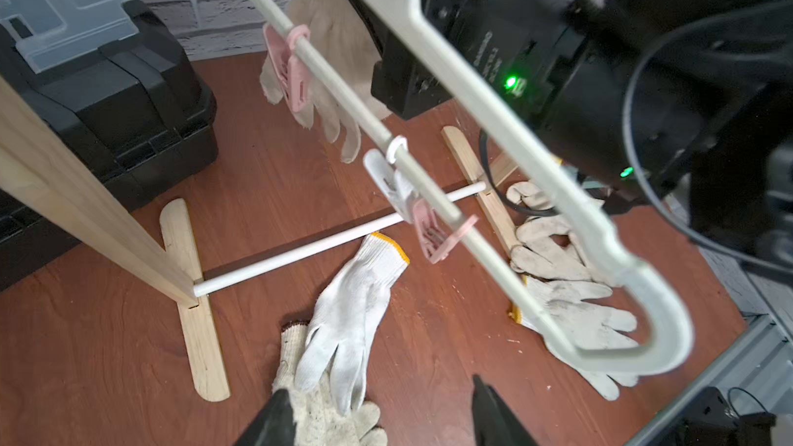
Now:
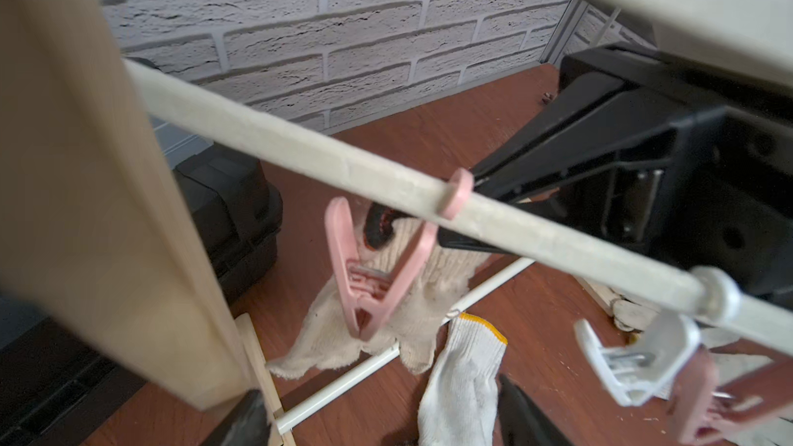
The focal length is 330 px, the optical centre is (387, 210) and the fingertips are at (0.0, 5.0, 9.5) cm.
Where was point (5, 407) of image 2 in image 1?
out of view
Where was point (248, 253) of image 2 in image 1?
[177, 142]
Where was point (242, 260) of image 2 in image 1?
[171, 148]
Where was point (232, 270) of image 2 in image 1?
[160, 155]
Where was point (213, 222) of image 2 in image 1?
[133, 107]
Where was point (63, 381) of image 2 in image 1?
[0, 215]
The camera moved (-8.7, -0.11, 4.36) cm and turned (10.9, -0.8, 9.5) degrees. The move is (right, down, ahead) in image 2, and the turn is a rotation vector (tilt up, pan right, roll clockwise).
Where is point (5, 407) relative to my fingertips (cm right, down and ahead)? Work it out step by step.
In image 1: out of view, so can't triangulate
Estimated depth ≈ 19.5 cm
Right of the camera ≈ -22.7 cm
Down from the camera ≈ 10.9 cm
From the fingertips = (right, down, depth) − fingertips = (-22.7, 10.9, 19.5) − (0.0, 5.0, 9.5) = (-22.7, 5.9, 10.0) cm
Between the fingers? no
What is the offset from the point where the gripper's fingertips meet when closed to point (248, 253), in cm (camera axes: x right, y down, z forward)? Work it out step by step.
In image 1: (177, 142)
Lens distortion: small
With the camera's turn undone = (177, 142) rotated by (-10.9, 0.8, -9.5) degrees = (183, 240)
Disparity in x = 183 − 248 = -65 px
Pixels from centre = 183 − 387 = -204 px
Depth = (focal length × move right − pixels from centre × move ahead) ÷ disparity = (330 × (-8.7) − (-204) × 4.36) ÷ (-65) = (-2871 − (-889.44)) ÷ (-65) = -1981.56 ÷ (-65) = 30.5 cm
Right of the camera ≈ -12.8 cm
Down from the camera ≈ 3.7 cm
From the fingertips = (right, down, depth) − fingertips = (-12.8, 3.7, 30.5) − (0.0, 5.0, 9.5) = (-12.8, -1.3, 21.0) cm
Between the fingers? no
